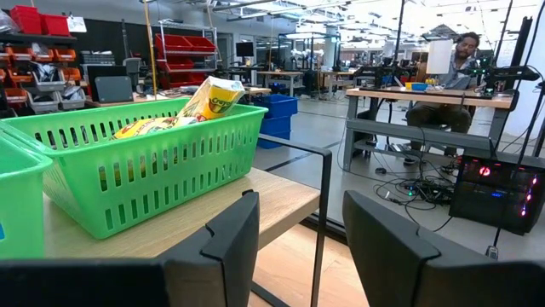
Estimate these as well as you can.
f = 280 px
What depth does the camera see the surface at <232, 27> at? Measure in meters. 4.84 meters
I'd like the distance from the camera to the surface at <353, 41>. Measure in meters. 5.04 meters
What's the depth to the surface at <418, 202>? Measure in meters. 2.29 meters
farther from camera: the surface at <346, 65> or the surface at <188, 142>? The surface at <346, 65>
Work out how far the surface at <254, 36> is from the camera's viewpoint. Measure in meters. 5.05 meters
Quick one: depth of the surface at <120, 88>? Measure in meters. 2.12 meters
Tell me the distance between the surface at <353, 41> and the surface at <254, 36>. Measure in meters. 1.84 meters
